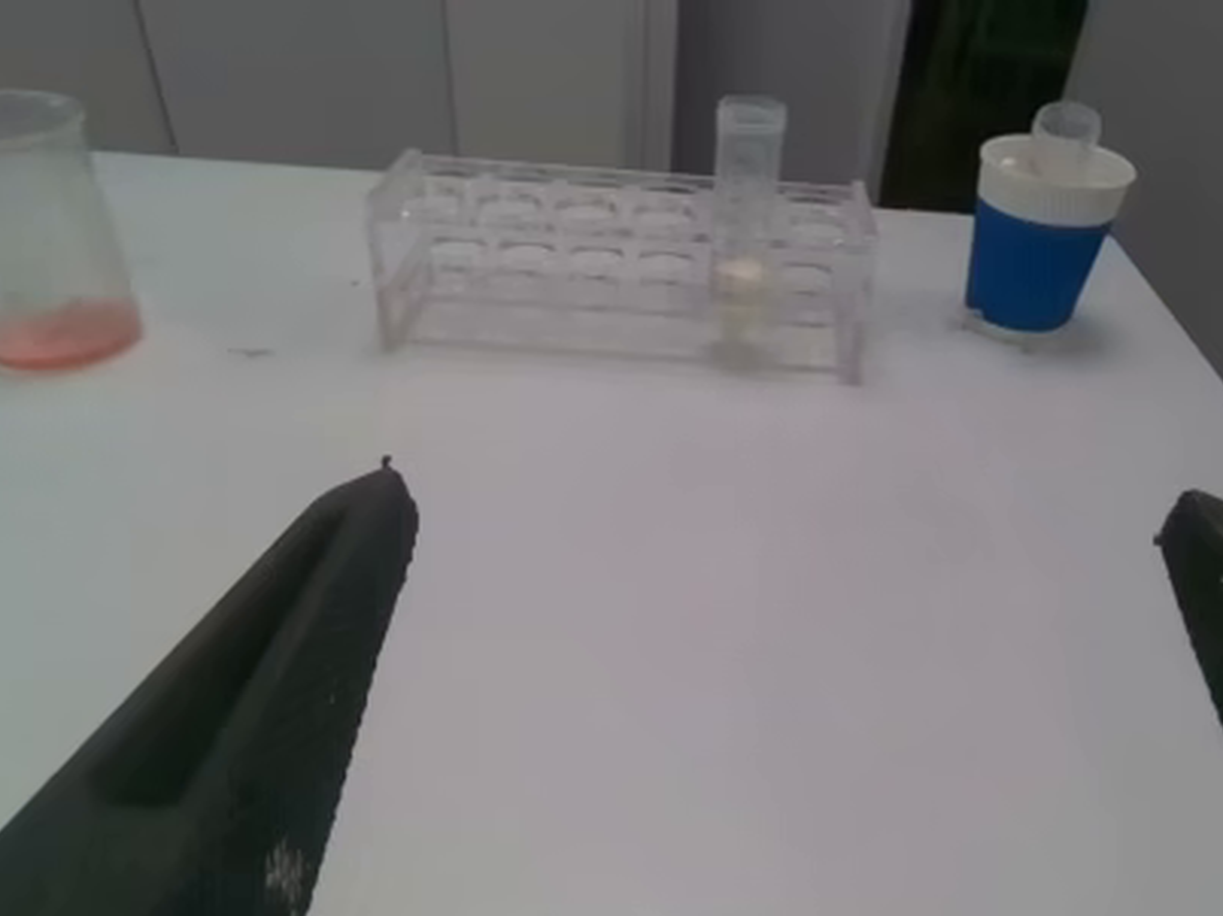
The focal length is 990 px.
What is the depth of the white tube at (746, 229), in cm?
45.6
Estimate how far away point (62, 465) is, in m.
0.401
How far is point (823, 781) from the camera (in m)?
0.305
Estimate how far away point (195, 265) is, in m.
0.548
